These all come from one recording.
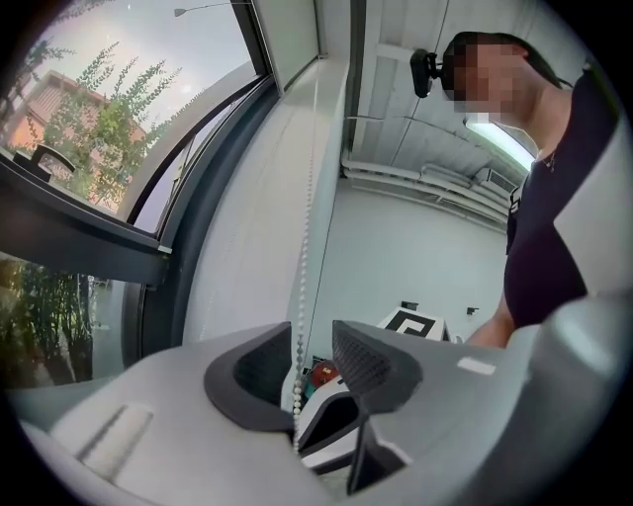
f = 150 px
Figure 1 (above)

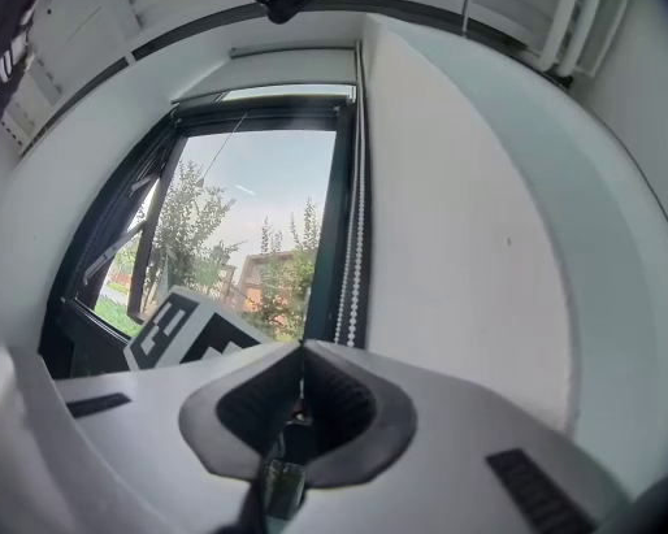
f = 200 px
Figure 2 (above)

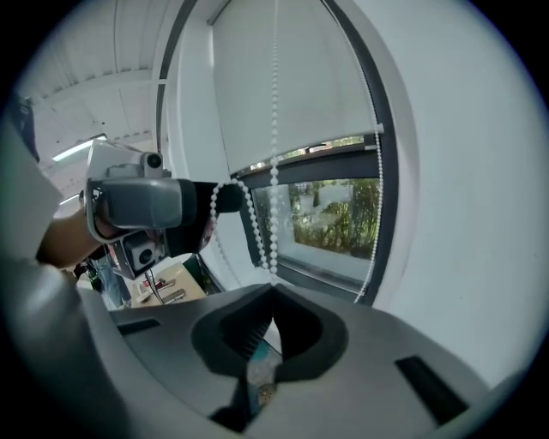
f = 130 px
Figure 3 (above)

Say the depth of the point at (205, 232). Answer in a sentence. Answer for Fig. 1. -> It's about 1.0 feet away.
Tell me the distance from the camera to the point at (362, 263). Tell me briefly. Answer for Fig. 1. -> 5.5 feet.
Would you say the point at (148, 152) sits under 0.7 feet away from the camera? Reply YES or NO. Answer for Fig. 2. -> NO.
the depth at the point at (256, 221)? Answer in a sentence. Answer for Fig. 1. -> It's about 1.0 feet away.
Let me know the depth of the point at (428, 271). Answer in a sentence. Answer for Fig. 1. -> That's 5.4 feet.
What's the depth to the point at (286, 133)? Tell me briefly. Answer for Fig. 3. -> Looks like 1.3 feet.
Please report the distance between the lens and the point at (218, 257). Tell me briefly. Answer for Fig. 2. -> Close to 1.6 feet.
